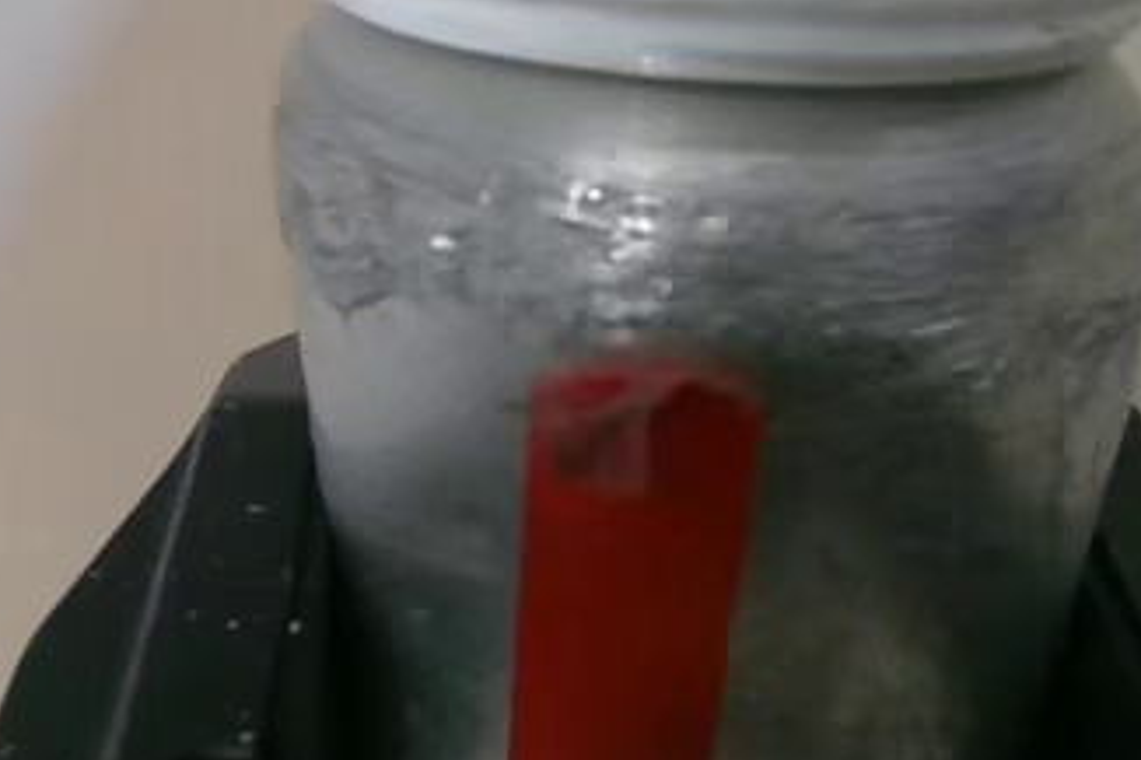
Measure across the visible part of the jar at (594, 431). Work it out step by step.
Actual size ≈ 3.7 cm
Endpoints: (312, 421), (1110, 450)
Size in pixels = √((1110 - 312)² + (450 - 421)²) = 799 px
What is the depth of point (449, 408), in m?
0.060
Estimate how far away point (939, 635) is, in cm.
6.1
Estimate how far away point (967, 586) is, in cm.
6.1
